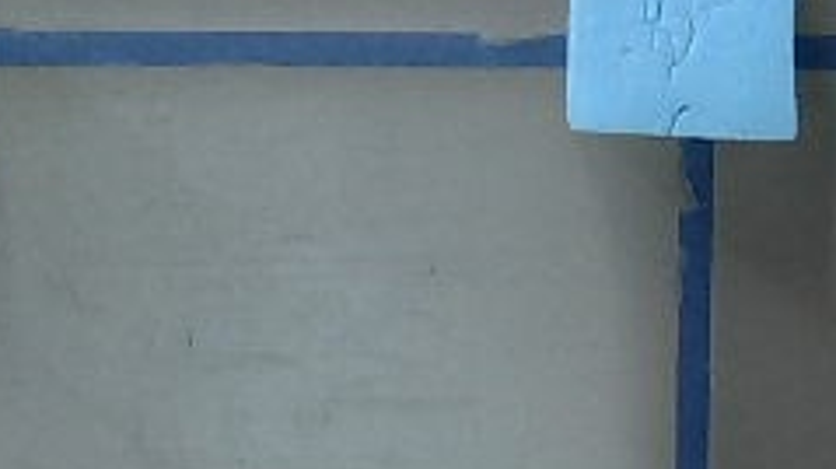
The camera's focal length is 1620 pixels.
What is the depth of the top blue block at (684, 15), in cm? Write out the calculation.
True span ≈ 5.6 cm
Edges: (571, 12), (792, 19)
Span in pixels = √((792 − 571)² + (19 − 12)²) = 221 px
Depth = focal length × true span / span in pixels = 1620 × 5.6 / 221 = 41.0 cm
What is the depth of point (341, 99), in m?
0.47
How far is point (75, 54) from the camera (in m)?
0.47
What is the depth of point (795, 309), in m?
0.49
